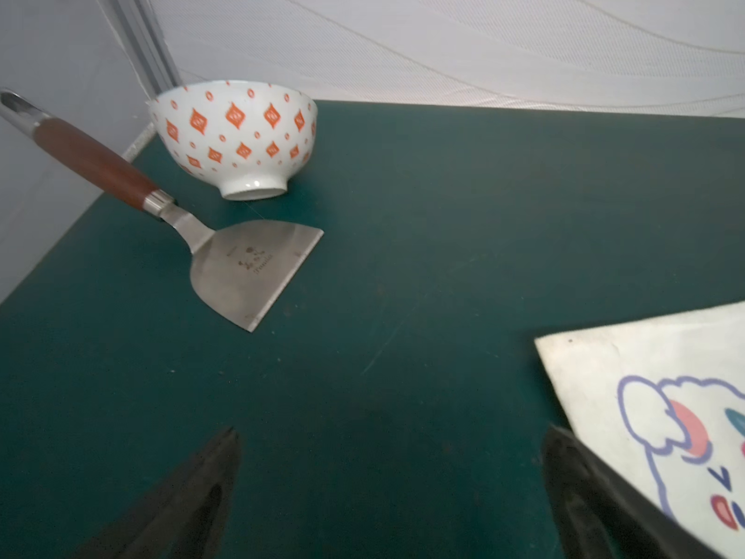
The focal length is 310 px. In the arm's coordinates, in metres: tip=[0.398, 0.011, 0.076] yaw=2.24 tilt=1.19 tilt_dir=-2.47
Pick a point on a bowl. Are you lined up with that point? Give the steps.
Bowl: pixel (236, 131)
Spot straight below the gripper: (391, 488)
Offset right in the picture ≈ -0.100 m
Offset up in the picture ≈ 0.171 m
Picture right, in the arm's axes = (cos(yaw), sin(yaw)) = (cos(2.24), sin(2.24)) = (-0.620, 0.784)
Picture up, in the arm's axes = (-sin(yaw), cos(yaw)) = (-0.784, -0.620)
Move = offset right × picture right + offset up × picture up = -0.100 × (-0.620, 0.784) + 0.171 × (-0.784, -0.620) = (-0.072, -0.184) m
Goal = tip + move = (0.398, 0.011) + (-0.072, -0.184) = (0.326, -0.173) m
Length of the move = √((-0.072)² + (-0.184)²) = 0.198 m
Lined up (within 0.02 m)? 0.198 ≥ 0.02, so no
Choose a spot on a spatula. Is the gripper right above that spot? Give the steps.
Spatula: pixel (249, 257)
Spot straight below the gripper: (391, 488)
Offset right in the picture ≈ -0.104 m
Offset up in the picture ≈ 0.133 m
Picture right, in the arm's axes = (cos(yaw), sin(yaw)) = (cos(2.24), sin(2.24)) = (-0.620, 0.784)
Picture up, in the arm's axes = (-sin(yaw), cos(yaw)) = (-0.784, -0.620)
Move = offset right × picture right + offset up × picture up = -0.104 × (-0.620, 0.784) + 0.133 × (-0.784, -0.620) = (-0.040, -0.164) m
Goal = tip + move = (0.398, 0.011) + (-0.040, -0.164) = (0.358, -0.153) m
Length of the move = √((-0.040)² + (-0.164)²) = 0.169 m
Lined up (within 0.02 m)? 0.169 ≥ 0.02, so no
